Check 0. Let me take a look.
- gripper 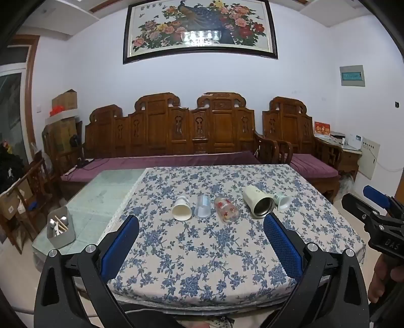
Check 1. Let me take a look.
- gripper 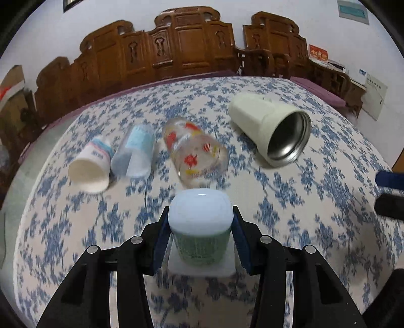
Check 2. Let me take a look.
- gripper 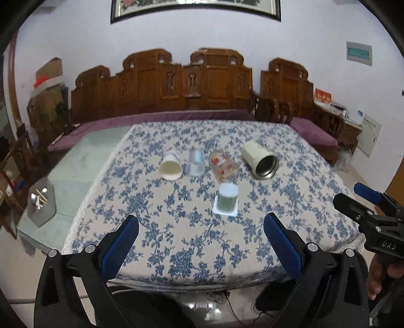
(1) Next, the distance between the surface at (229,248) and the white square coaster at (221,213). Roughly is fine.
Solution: 0.10 m
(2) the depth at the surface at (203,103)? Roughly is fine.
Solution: 1.41 m
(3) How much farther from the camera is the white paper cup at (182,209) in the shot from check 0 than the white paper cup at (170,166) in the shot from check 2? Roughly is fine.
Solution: 0.08 m
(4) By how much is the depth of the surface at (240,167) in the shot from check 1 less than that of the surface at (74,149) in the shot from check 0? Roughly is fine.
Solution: 1.17 m
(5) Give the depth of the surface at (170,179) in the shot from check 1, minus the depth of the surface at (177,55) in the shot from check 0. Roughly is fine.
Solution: -1.12 m
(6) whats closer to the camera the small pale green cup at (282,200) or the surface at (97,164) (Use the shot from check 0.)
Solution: the small pale green cup at (282,200)
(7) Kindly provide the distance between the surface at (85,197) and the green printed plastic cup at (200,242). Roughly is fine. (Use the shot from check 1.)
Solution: 0.22 m
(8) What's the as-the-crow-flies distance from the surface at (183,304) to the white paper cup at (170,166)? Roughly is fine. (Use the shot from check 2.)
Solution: 0.64 m
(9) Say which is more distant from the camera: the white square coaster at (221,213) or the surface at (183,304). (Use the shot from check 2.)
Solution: the surface at (183,304)
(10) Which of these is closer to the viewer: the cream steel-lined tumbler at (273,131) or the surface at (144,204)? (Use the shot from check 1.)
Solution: the cream steel-lined tumbler at (273,131)
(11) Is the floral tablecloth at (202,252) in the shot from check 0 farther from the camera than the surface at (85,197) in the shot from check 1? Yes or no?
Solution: yes
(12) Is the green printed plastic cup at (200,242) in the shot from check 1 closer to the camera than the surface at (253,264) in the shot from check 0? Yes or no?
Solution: yes
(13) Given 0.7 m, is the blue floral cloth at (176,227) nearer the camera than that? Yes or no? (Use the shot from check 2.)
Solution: yes
